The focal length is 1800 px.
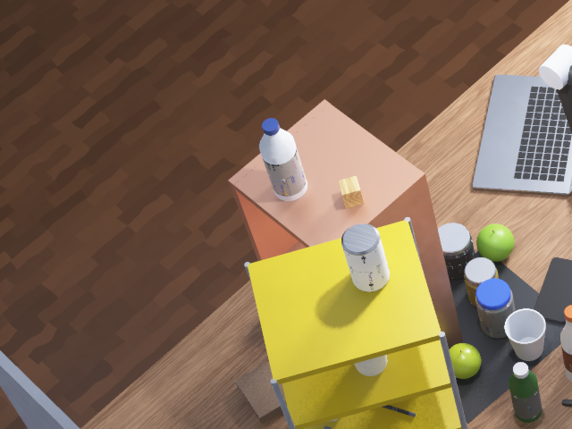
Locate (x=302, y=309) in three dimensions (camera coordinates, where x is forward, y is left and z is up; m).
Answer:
(3.134, -0.029, -0.165)

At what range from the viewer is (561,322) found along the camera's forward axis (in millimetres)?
3780

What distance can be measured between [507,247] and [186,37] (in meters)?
2.06

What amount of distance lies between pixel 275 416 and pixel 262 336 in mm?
204

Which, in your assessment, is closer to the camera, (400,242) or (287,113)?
(400,242)

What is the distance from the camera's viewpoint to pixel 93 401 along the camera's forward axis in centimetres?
493.9

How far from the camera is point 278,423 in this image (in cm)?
378.2

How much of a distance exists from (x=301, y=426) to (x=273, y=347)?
183 millimetres

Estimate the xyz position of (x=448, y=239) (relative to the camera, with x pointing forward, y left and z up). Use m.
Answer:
(3.841, -0.346, -0.052)

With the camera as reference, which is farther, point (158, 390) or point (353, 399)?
point (158, 390)

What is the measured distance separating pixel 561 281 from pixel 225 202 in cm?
161.5

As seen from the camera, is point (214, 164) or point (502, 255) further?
point (214, 164)

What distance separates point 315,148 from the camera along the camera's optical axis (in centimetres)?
341.9

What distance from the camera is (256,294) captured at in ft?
10.41

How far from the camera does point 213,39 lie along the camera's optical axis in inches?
221.77

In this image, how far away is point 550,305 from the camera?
380.7 centimetres

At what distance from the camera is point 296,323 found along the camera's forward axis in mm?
3120

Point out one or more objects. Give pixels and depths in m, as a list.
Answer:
- phone (556, 290): 3.825 m
- jar (494, 307): 3.697 m
